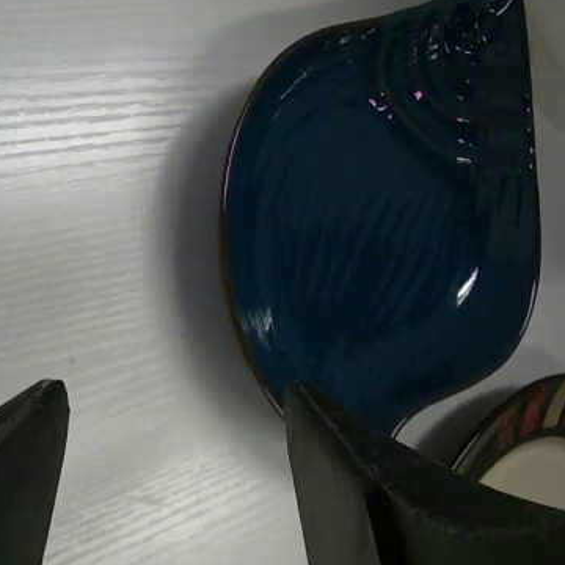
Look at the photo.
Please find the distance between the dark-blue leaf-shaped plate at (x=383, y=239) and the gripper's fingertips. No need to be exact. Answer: 0.13 m
